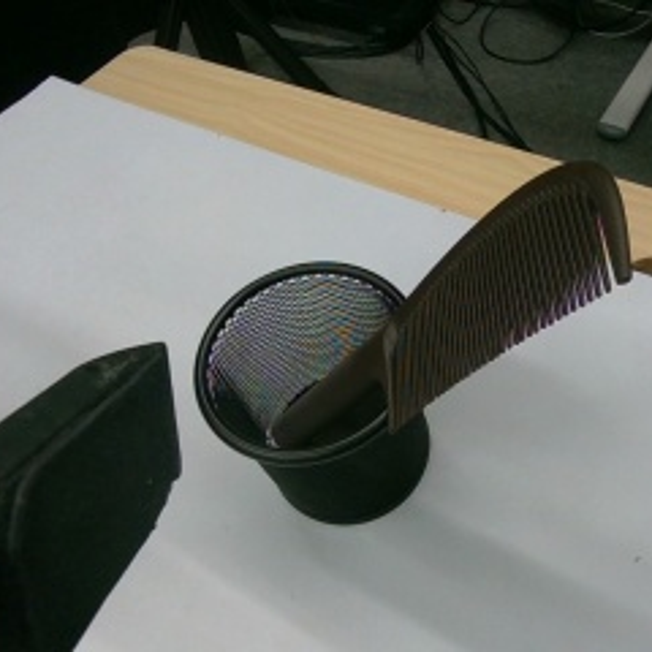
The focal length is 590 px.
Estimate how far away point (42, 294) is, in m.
0.387
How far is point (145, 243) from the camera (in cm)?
40.6
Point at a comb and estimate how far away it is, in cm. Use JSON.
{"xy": [520, 273], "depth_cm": 16.5}
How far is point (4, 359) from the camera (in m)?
0.360
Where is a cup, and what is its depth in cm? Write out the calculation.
Position in the image: (302, 316)
Endpoints: (285, 270), (333, 524)
Size in the image = sqrt((333 - 285)^2 + (524 - 270)^2) = 258 px
Actual size: about 12.3 cm
Depth = focal length * actual size / size in the image = 590 * 12.3 / 258 = 28.1 cm
